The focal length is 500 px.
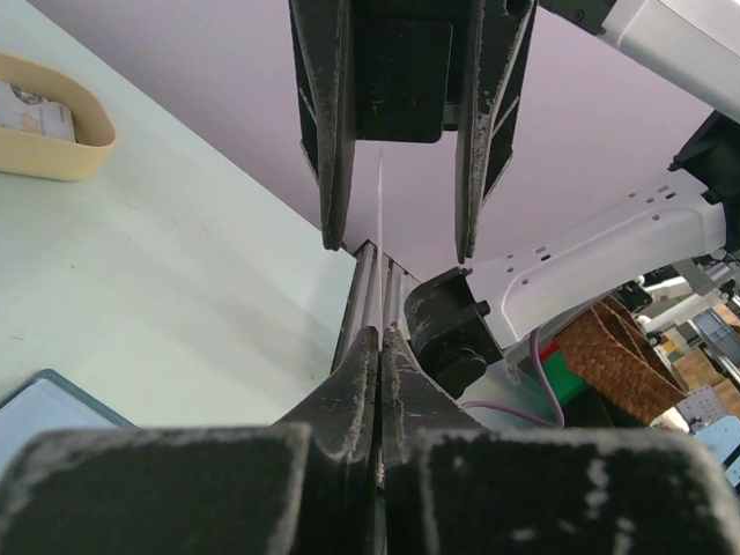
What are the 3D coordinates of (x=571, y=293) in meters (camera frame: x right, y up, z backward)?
(0.162, -0.012, -0.391)

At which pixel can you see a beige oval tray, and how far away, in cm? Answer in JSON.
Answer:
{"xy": [21, 148], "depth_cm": 35.9}

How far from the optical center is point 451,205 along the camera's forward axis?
0.716 metres

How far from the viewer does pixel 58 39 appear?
0.550m

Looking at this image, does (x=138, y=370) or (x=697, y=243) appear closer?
(x=138, y=370)

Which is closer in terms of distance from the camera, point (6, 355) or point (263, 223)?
point (6, 355)

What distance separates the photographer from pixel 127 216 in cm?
43.5

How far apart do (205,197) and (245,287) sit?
0.125 metres

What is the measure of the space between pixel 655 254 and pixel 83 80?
57.7 centimetres

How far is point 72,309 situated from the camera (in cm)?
33.7

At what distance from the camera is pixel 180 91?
2.166ft

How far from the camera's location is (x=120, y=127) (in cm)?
51.7

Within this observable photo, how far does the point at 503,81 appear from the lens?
0.155 meters

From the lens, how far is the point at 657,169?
0.648 meters

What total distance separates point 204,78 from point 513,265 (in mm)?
482

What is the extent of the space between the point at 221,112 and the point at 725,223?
58.8cm

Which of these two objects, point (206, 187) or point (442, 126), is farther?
point (206, 187)

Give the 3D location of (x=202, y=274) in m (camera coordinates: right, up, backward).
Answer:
(-0.149, 0.003, -0.449)
